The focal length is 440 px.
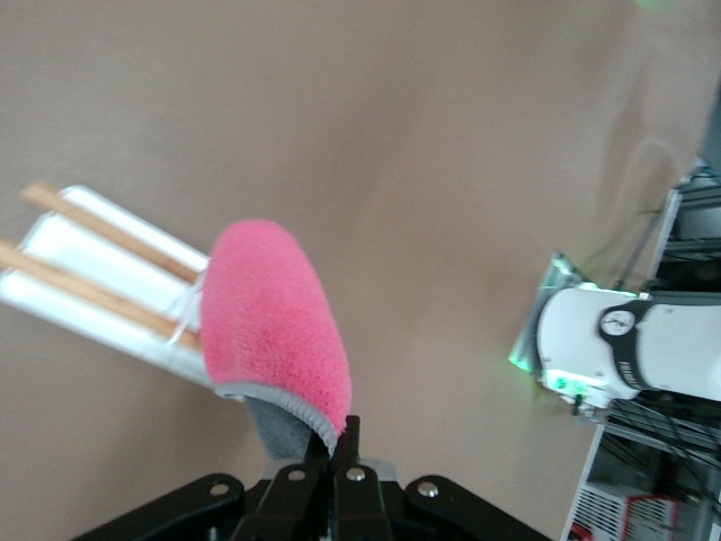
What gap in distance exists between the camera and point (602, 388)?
0.611 m

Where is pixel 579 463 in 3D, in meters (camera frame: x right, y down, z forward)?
(0.363, 0.317, 0.729)

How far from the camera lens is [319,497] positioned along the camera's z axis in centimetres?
11.7

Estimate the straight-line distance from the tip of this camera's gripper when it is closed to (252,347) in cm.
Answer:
4.9

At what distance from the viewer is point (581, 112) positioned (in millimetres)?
726

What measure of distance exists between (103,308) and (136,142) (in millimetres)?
194

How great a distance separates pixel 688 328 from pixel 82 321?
0.630 metres

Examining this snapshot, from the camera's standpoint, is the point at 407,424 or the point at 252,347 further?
the point at 407,424

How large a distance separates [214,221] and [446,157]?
1.035 ft

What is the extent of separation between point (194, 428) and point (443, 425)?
31.6 centimetres

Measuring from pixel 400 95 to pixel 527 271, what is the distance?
12.60 inches

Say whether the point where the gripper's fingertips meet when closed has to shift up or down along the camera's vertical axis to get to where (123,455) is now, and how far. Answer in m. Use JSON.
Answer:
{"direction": "down", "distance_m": 0.101}

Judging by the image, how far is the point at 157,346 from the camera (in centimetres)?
40.2

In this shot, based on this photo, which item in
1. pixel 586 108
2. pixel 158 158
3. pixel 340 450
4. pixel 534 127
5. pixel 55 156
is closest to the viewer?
pixel 340 450

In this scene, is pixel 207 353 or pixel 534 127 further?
pixel 534 127

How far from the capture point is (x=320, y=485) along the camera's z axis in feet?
0.383

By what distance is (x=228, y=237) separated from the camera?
17.9 centimetres

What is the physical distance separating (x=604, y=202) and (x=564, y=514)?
1.737 ft

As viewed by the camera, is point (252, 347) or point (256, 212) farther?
point (256, 212)

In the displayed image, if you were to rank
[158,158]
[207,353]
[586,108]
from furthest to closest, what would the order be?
1. [586,108]
2. [158,158]
3. [207,353]

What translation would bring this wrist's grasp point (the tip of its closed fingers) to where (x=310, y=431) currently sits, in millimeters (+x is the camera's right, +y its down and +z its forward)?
(-8, -10, -18)

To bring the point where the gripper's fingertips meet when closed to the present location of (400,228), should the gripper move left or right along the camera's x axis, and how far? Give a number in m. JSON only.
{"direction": "right", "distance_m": 0.055}

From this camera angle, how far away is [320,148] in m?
0.489

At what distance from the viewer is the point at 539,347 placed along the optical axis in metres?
0.645

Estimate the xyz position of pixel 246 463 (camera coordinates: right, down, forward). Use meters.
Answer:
(-0.121, 0.193, 0.446)

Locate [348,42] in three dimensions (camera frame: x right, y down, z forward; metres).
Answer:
(-0.018, -0.273, 0.508)

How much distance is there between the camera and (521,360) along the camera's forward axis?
654 millimetres
